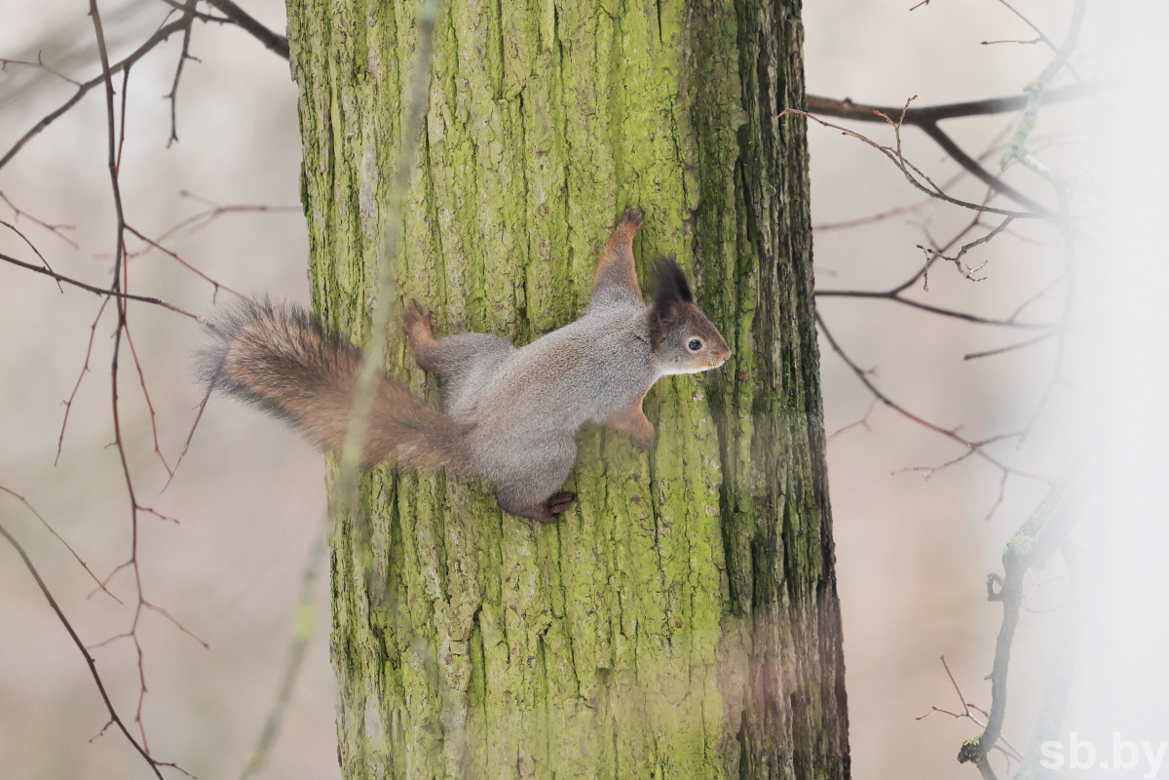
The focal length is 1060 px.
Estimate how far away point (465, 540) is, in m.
0.58
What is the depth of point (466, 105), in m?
0.57
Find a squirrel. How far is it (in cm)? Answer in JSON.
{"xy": [481, 381], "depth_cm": 58.9}
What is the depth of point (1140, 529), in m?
0.67
